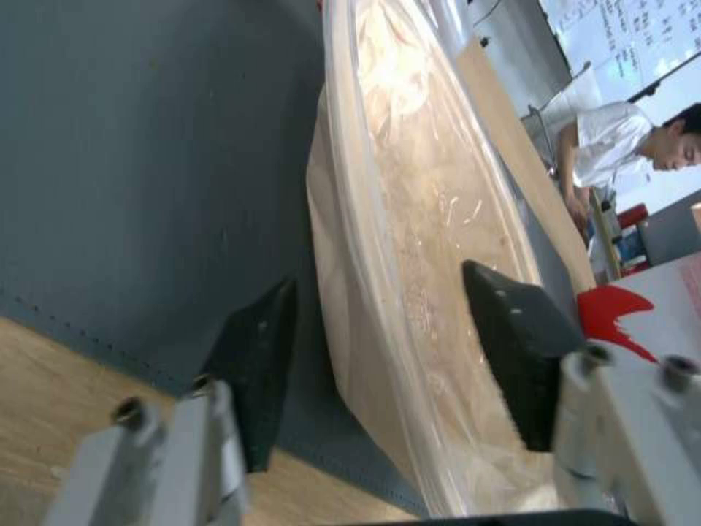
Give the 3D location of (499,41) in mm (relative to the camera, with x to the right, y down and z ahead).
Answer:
(1096, -1241, 2594)

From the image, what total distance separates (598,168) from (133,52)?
86.35 inches

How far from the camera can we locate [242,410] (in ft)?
0.26

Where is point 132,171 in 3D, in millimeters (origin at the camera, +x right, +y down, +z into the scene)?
(-77, -25, 125)

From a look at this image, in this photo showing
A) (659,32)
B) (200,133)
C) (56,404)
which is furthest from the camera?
(659,32)

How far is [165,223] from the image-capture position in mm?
129

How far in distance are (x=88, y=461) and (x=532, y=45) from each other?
312.0 cm

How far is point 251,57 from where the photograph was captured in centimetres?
18.5

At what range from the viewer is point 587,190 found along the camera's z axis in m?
1.88

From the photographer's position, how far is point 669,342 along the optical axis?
19.41 inches

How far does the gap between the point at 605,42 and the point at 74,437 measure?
303.1cm

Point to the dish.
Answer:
(423, 241)

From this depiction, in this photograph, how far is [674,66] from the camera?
2.33 metres

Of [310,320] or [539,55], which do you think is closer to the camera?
[310,320]

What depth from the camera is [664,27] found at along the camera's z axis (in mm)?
2203

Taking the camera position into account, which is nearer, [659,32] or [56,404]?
[56,404]

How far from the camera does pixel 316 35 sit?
0.24 m

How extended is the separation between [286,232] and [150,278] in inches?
2.54
